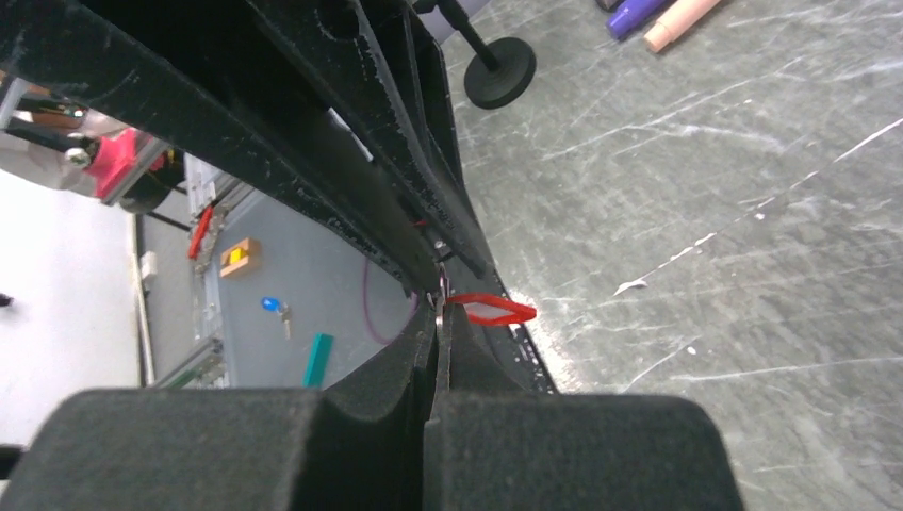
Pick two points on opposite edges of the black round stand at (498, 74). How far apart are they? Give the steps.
True size ~ 10.8 cm
Opposite edges: (472, 101), (528, 45)
Apparent size = sqrt((528 - 472)**2 + (101 - 45)**2) = 79 px
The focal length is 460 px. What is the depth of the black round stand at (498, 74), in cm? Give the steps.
Distance from the camera = focal length * true size / apparent size = 460 * 10.8 / 79 = 62.9 cm
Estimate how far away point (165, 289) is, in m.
2.523
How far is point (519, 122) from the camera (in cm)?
62.0
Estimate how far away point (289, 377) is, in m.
0.693
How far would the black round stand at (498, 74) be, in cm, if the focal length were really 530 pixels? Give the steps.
Distance from the camera = focal length * true size / apparent size = 530 * 10.8 / 79 = 72.5 cm
